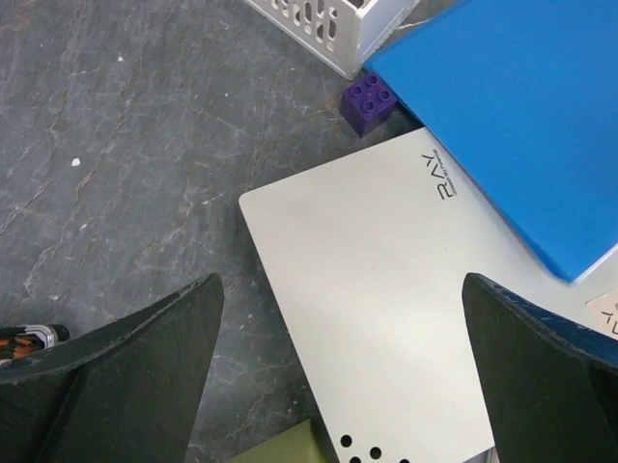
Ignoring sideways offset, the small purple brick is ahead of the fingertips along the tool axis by 217 mm.
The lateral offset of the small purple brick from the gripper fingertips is 20 mm to the right.
